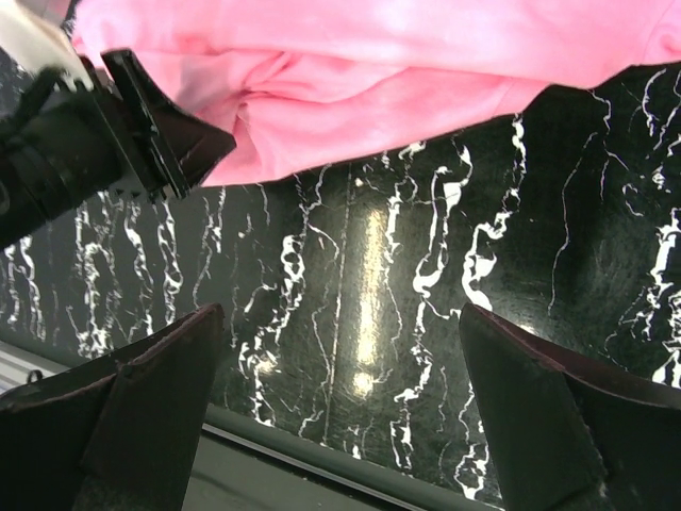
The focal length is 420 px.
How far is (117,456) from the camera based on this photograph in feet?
0.267

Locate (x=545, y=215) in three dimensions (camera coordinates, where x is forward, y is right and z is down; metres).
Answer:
(0.301, 0.146, -0.032)

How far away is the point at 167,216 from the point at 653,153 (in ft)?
1.443

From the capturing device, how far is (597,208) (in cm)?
28.7

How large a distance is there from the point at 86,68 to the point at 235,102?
0.142m

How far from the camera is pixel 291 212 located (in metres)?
0.390

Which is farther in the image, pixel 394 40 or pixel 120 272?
pixel 120 272

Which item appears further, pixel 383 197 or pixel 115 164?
pixel 383 197

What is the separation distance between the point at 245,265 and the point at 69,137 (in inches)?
7.84

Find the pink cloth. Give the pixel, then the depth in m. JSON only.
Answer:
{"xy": [372, 64], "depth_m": 0.314}

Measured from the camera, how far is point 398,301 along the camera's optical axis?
357mm

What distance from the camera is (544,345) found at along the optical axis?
0.340 feet

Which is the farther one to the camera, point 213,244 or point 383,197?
point 213,244

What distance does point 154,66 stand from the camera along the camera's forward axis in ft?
1.259

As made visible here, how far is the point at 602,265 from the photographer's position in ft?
0.950

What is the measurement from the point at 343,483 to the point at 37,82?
1.339 ft

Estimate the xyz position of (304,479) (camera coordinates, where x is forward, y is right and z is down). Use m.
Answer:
(0.423, -0.041, 0.224)

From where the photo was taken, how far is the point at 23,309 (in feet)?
1.968
